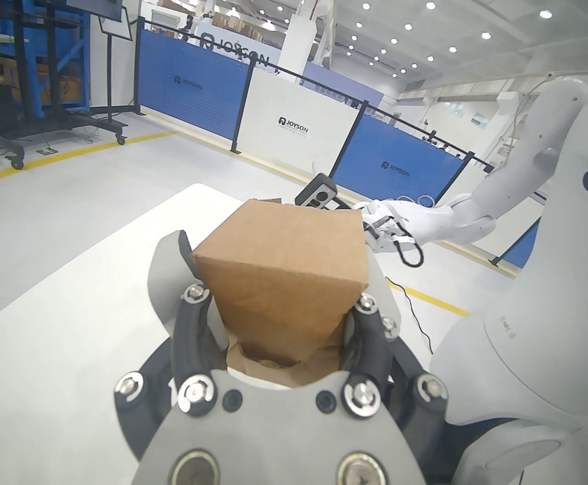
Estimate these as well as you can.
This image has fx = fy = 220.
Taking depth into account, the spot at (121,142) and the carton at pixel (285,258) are 9.4 feet apart.
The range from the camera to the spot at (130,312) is 1.2 feet.
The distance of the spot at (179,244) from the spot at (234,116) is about 11.1 feet.
